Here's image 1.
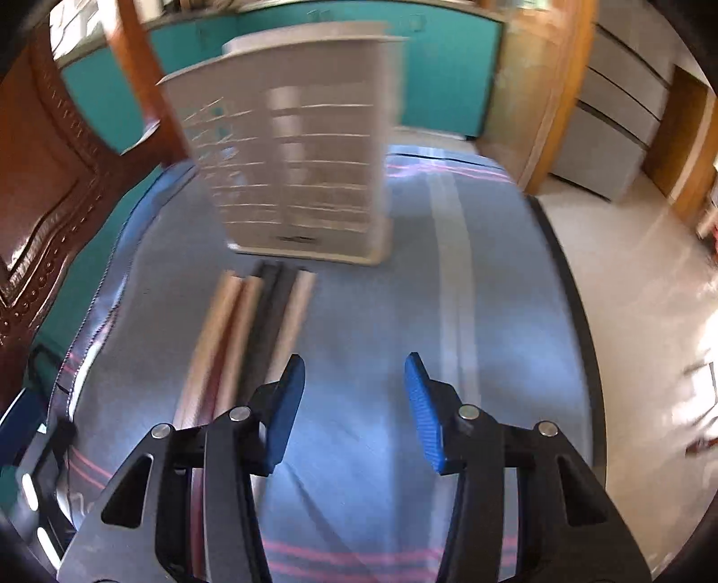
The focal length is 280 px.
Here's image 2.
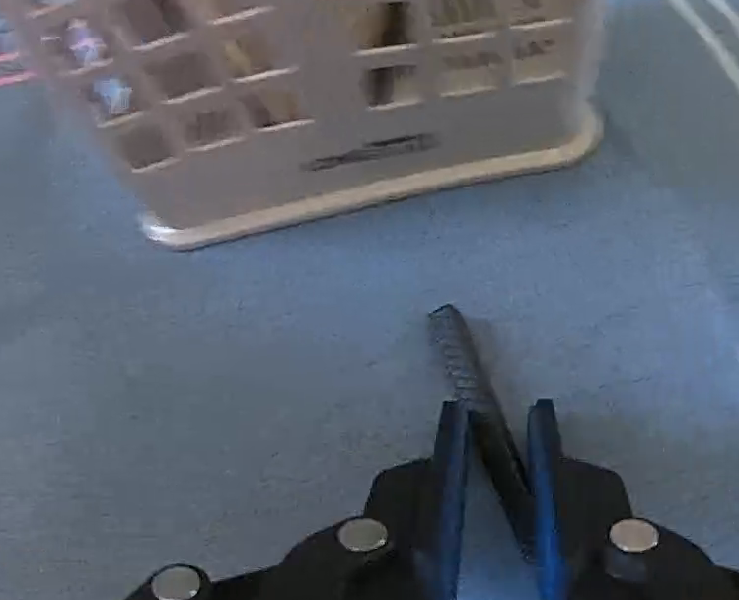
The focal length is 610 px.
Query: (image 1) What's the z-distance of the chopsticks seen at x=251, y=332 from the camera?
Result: 18.1 centimeters
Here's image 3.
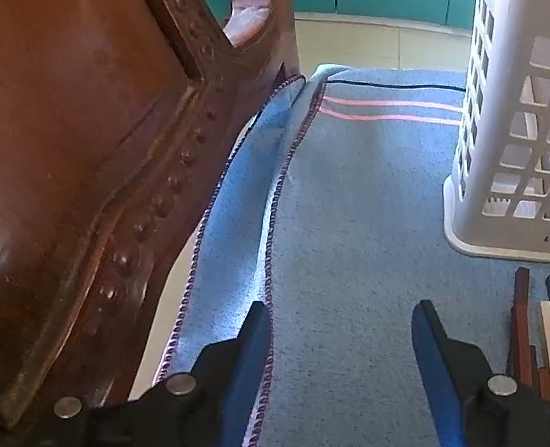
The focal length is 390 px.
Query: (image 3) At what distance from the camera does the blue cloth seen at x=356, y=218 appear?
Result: 22.5 centimeters
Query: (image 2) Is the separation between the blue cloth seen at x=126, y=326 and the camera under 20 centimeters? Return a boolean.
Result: true
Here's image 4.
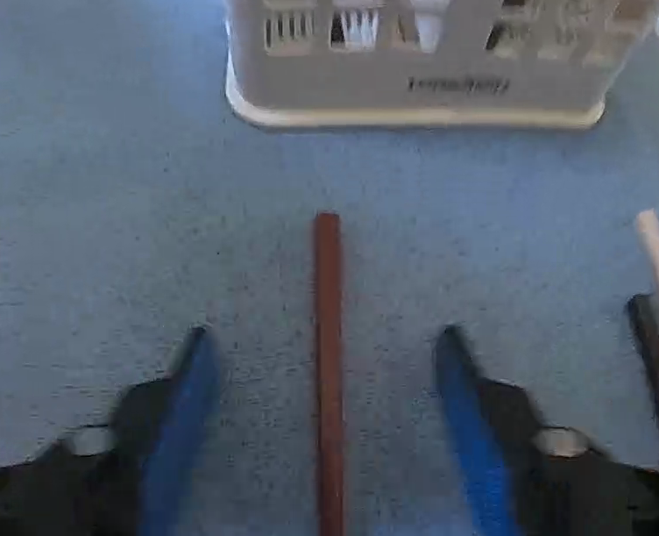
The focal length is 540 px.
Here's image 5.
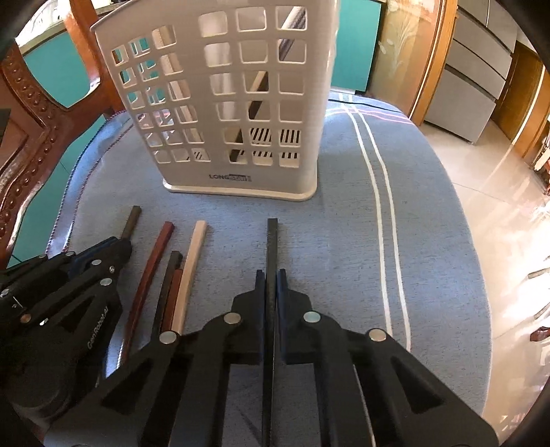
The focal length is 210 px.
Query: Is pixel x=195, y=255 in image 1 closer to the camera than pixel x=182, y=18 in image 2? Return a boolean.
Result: false
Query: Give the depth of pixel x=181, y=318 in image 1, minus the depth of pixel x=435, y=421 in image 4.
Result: 5.0 centimeters
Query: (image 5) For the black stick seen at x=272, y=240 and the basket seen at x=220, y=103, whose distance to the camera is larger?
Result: the black stick
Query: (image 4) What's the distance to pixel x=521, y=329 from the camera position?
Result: 14.7 centimeters
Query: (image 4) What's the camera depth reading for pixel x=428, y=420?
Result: 13.6 centimeters
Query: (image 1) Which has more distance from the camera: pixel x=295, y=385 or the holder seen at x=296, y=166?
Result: the holder seen at x=296, y=166
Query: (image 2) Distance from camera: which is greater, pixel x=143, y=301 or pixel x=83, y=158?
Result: pixel x=83, y=158
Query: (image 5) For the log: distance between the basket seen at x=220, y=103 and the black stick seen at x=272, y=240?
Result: 9.4 centimeters
